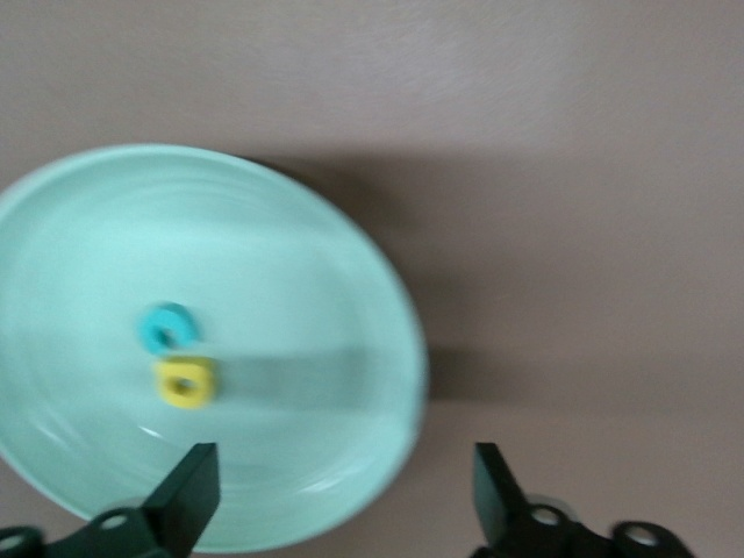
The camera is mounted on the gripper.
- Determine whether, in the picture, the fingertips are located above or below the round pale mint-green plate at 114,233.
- below
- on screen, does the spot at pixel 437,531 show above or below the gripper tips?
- below
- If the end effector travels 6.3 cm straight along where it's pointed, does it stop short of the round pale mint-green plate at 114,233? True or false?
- false
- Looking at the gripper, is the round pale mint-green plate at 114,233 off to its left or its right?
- left
